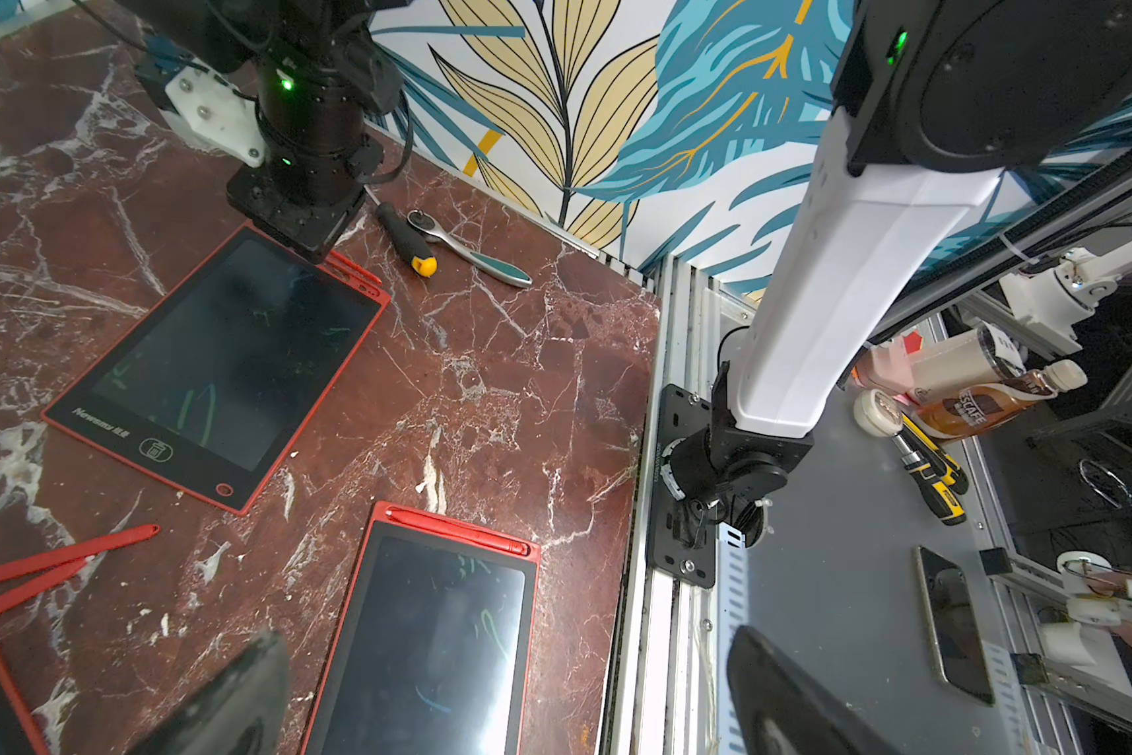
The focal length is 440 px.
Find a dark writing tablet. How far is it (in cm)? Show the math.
Location: (202, 394)
Edges: (153, 310), (309, 416)
Span in the image = sqrt((309 - 153)^2 + (416 - 310)^2) = 189 px
Real span ≈ 14.4 cm
Distance = focal length * real span / span in the image = 440 * 14.4 / 189 = 33.5 cm
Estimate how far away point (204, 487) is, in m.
0.311
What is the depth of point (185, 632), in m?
0.279
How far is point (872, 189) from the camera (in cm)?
19.6
